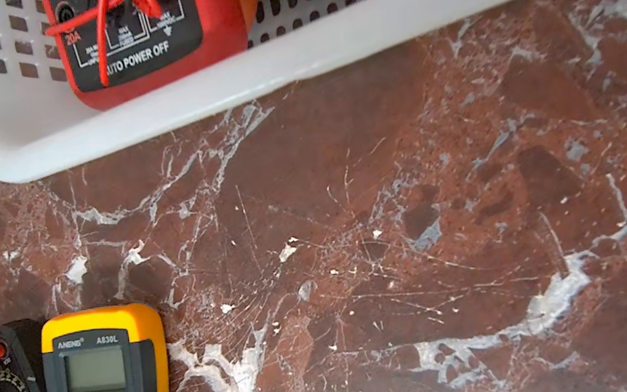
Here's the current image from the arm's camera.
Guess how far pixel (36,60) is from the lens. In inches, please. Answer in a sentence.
From where the picture was taken, pixel (36,60) is about 9.1 in away.

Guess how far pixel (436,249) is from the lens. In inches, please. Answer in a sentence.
From where the picture was taken, pixel (436,249) is about 9.4 in away.

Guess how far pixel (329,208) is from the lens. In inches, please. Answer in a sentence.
From where the picture was taken, pixel (329,208) is about 10.2 in away.

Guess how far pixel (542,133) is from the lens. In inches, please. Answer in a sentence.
From where the picture was taken, pixel (542,133) is about 8.7 in away.

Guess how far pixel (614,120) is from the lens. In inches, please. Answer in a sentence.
From where the picture was taken, pixel (614,120) is about 8.3 in away.

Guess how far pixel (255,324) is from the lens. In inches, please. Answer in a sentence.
From where the picture was taken, pixel (255,324) is about 10.8 in away.

